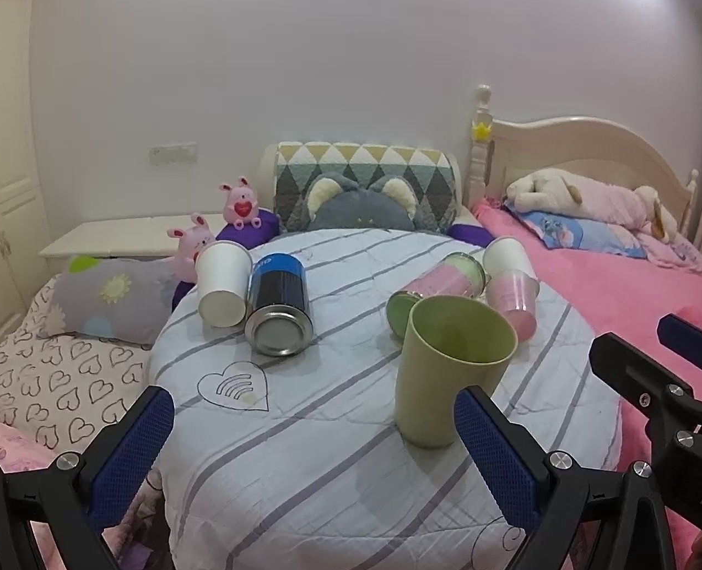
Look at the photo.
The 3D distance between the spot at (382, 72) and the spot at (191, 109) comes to 78.2 centimetres.
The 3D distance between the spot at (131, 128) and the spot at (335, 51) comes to 94.5 centimetres.
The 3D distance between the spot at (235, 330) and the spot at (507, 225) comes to 111.7 centimetres.
